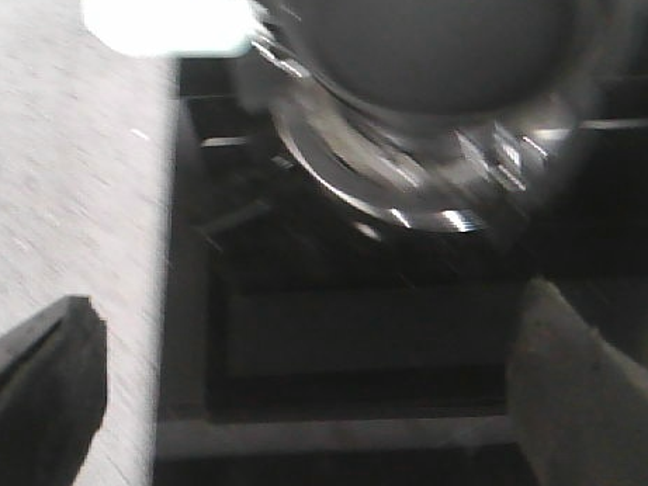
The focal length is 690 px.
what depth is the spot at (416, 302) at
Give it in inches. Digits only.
13.7
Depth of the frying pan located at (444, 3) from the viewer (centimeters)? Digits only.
32.5
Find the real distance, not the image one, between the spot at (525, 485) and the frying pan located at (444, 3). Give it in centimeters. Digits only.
22.5
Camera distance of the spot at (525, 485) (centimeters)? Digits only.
31.8
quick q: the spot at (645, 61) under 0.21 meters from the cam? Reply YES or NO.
NO
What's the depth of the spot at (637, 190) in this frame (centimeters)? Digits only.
37.0
